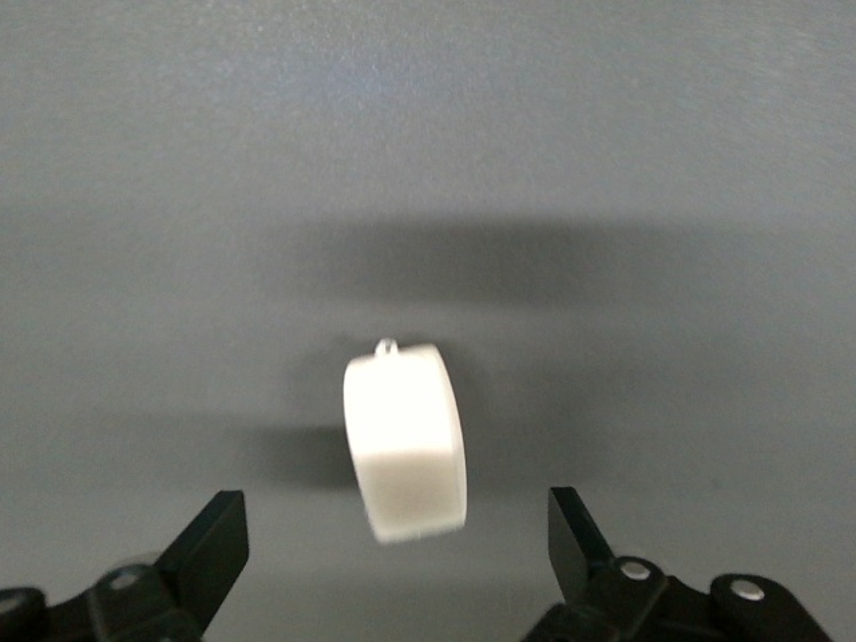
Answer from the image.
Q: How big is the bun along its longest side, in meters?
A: 0.069 metres, roughly.
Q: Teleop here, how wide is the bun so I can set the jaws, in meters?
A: I'd estimate 0.037 metres.
